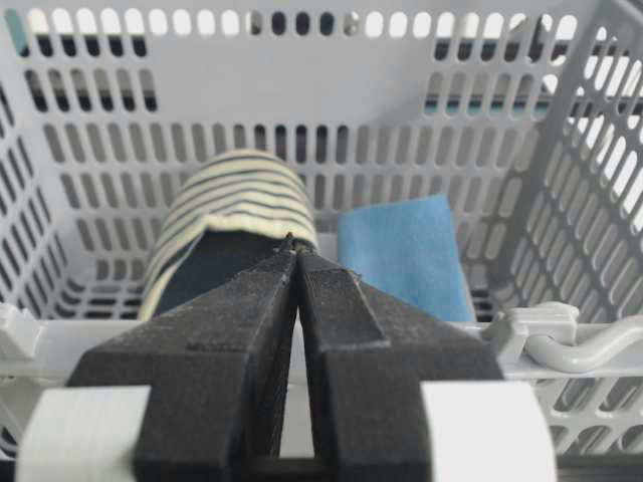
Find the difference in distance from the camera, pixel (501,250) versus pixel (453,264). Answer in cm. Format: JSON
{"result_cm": 13.2}
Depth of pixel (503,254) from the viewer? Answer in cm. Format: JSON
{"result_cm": 53.1}
